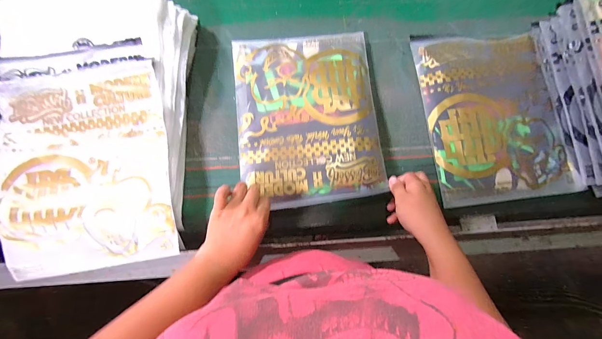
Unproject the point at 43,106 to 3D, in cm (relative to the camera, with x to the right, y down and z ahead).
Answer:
(-41.6, -10.2, 44.7)

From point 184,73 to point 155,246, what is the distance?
0.930 feet

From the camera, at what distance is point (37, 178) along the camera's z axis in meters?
0.418

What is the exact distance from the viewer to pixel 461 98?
484 mm

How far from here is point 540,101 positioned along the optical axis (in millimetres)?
495

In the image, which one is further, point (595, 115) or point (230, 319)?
point (595, 115)

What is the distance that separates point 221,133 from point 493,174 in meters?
0.474

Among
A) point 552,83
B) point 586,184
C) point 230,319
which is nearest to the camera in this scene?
point 230,319

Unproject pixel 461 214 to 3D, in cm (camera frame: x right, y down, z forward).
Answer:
(27.7, 7.8, 47.8)

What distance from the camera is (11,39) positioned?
0.454m

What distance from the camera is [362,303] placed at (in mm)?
208

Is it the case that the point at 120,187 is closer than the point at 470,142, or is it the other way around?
the point at 120,187

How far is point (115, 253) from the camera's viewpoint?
0.406 metres

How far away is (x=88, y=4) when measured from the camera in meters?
0.468

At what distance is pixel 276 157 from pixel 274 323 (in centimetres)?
29.1

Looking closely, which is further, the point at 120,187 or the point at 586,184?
the point at 586,184

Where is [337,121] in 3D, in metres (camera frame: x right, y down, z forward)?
(0.062, -0.081, 0.464)

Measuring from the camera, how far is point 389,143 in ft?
1.627

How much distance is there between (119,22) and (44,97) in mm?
171

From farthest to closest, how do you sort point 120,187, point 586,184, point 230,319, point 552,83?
point 552,83 → point 586,184 → point 120,187 → point 230,319

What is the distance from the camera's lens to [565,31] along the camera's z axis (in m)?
0.477

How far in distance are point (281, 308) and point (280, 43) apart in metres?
0.459

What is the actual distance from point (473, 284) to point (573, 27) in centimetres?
46.5
